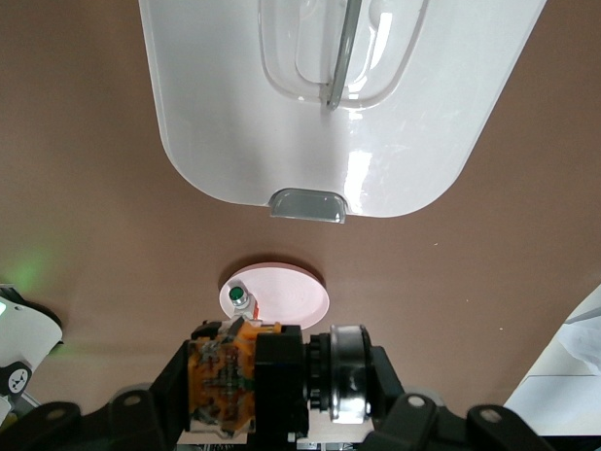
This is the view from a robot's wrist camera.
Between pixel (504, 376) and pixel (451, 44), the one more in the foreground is pixel (451, 44).
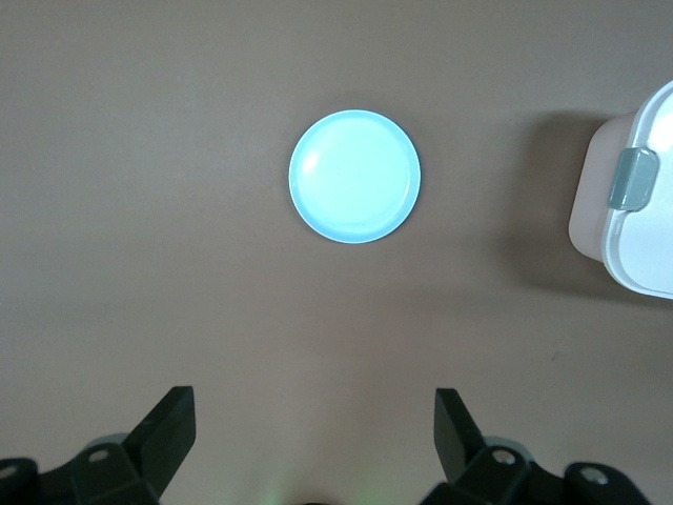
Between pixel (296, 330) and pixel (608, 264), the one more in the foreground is pixel (608, 264).
